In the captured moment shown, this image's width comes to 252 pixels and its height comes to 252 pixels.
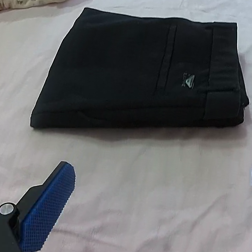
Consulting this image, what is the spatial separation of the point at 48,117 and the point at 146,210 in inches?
6.59

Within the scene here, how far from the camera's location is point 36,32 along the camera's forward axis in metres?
0.46

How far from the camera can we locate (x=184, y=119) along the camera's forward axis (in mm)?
238

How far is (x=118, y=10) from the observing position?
0.46 meters

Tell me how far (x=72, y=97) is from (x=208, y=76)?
0.561 ft

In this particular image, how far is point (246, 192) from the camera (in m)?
0.21

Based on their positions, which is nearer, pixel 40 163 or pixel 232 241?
pixel 232 241

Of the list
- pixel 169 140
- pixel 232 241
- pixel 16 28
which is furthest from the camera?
pixel 16 28

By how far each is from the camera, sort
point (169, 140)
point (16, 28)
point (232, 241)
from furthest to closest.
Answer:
point (16, 28), point (169, 140), point (232, 241)

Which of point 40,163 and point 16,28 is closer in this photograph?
point 40,163

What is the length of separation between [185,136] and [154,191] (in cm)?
8.0

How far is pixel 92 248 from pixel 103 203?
0.179 ft

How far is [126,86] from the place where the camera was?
256mm

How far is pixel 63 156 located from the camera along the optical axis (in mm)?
269

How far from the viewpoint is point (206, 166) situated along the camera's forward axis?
0.777ft

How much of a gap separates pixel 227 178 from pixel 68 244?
19.8 centimetres

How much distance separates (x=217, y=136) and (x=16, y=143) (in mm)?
280

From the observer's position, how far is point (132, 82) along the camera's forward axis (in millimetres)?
258

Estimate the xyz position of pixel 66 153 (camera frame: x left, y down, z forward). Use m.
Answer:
(0.077, 0.036, 0.271)

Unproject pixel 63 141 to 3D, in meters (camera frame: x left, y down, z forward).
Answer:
(0.084, 0.021, 0.281)

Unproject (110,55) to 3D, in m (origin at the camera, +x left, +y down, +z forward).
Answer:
(0.024, -0.097, 0.289)

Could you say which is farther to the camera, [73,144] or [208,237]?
[73,144]

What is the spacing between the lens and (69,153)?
271 millimetres
